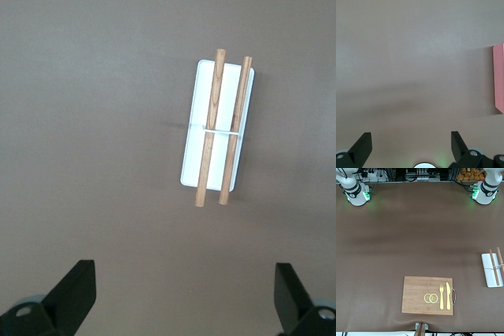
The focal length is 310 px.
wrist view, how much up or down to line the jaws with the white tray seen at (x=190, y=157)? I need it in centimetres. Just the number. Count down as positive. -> -3.8
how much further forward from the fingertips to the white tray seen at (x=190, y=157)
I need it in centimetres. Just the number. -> 42.7
